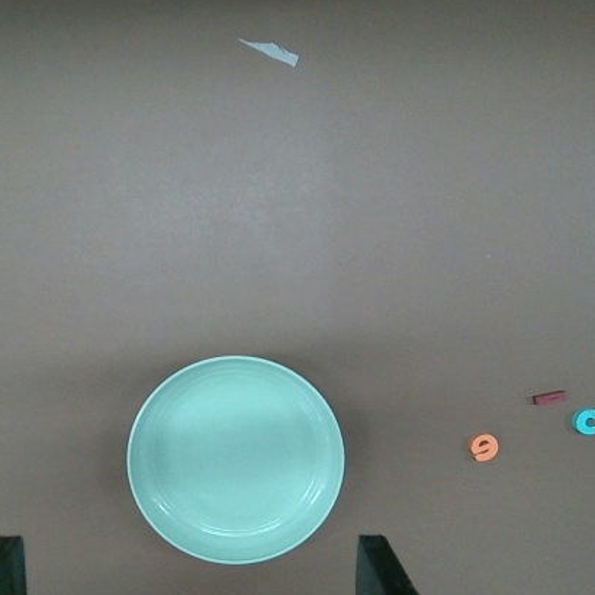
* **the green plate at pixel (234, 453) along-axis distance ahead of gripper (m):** 0.36
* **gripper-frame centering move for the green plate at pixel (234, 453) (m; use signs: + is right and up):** 0.02, -0.08
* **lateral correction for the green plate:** right
